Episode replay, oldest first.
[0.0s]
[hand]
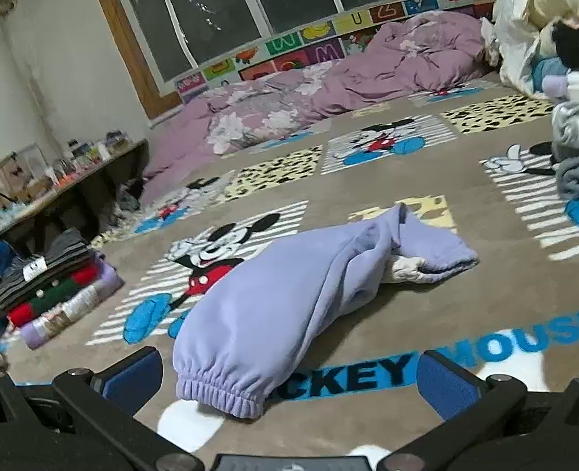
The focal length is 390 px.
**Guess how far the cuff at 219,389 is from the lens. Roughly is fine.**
Approximately 28 centimeters

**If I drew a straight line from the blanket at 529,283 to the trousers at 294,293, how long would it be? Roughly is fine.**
Approximately 21 centimeters

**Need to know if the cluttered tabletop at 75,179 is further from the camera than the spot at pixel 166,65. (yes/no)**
No

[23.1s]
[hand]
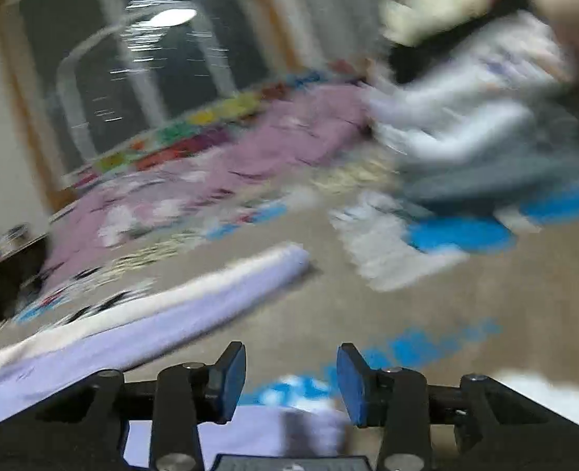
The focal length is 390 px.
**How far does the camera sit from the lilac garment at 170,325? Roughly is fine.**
Approximately 36 centimeters

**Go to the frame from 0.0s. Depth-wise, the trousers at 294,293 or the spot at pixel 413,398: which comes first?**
The spot at pixel 413,398

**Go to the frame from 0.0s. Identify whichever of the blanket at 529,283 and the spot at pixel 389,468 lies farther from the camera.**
The blanket at 529,283

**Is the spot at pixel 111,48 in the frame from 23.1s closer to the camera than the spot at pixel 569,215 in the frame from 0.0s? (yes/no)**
No

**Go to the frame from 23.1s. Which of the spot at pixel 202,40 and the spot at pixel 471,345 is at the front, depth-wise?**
The spot at pixel 471,345

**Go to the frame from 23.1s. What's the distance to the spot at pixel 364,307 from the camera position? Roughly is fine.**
Approximately 26 centimeters

